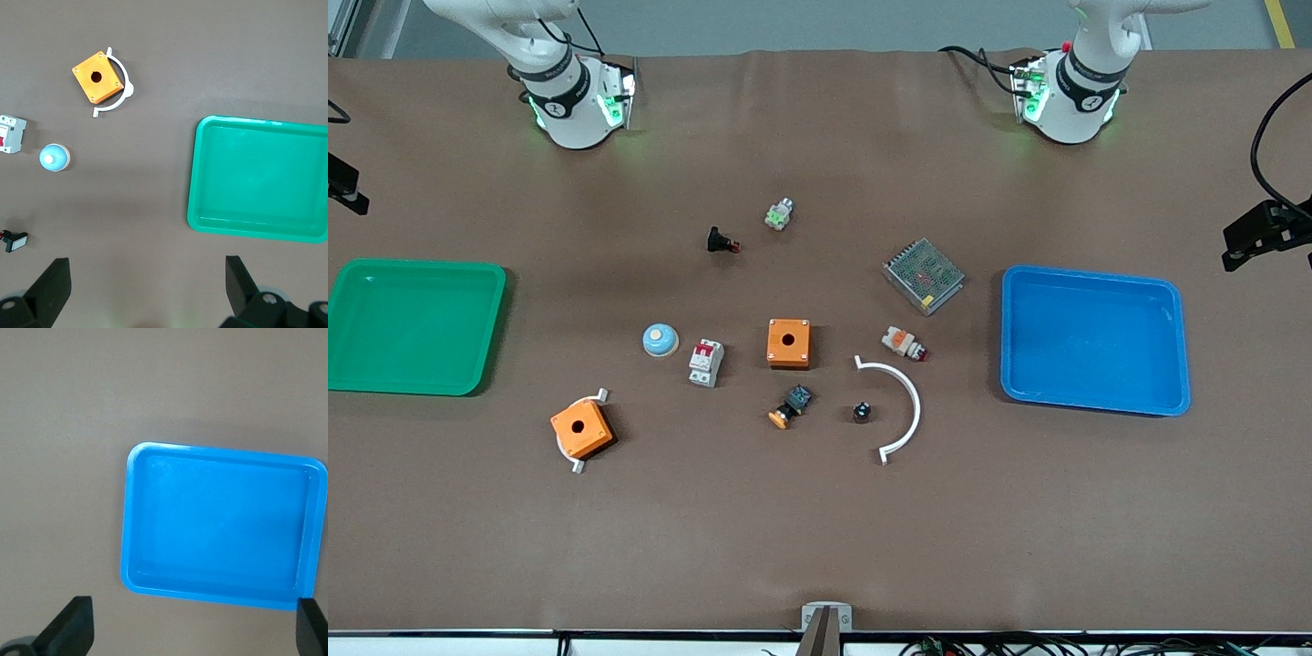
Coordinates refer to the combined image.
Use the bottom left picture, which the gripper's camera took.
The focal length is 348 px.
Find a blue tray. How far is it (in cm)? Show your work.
Location: (223, 527)
Edge pixels: (124, 516), (321, 536)
Span in pixels = sqrt((321 - 124)^2 + (536 - 516)^2) = 198 px
Real span: about 33.6 cm
Distance from the camera = focal length * real span / span in pixels = 348 * 33.6 / 198 = 59.1 cm
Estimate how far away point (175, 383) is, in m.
0.58
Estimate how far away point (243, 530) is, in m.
0.61
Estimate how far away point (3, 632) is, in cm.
64.9
